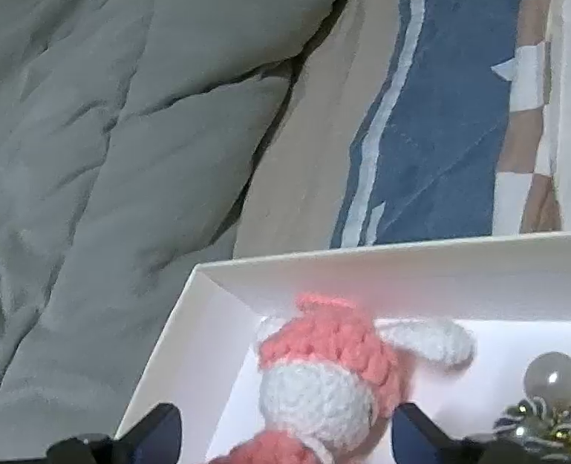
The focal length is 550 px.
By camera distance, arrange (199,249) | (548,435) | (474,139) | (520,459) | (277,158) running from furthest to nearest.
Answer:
(277,158) > (199,249) > (474,139) > (548,435) > (520,459)

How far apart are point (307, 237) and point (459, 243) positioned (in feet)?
0.476

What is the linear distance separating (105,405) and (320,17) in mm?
344

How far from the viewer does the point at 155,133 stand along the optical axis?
1.111 ft

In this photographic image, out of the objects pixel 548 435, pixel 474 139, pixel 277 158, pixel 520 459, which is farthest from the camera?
pixel 277 158

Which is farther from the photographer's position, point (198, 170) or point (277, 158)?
point (277, 158)

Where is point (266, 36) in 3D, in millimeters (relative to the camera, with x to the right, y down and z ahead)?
(-14, -147, 396)

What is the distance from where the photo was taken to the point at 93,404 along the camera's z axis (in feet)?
0.884

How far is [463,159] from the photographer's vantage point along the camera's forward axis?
0.842 feet

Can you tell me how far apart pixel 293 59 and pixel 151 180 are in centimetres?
19.0

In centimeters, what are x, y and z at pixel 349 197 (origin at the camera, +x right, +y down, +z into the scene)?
(3.5, -1.9, 30.2)

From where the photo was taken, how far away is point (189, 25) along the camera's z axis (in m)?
0.374

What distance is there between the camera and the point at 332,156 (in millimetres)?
338

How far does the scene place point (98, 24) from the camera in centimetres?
41.4

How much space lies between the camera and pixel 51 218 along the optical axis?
1.014 ft

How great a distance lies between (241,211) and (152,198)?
6.5 centimetres

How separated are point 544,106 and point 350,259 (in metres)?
0.117

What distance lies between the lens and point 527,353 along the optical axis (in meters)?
0.182

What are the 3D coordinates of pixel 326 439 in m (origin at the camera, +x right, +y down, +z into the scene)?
(0.014, 0.070, 0.177)

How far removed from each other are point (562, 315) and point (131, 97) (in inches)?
11.23

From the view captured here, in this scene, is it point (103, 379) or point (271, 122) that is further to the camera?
point (271, 122)

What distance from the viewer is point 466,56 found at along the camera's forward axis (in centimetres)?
30.1

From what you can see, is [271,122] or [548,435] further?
[271,122]
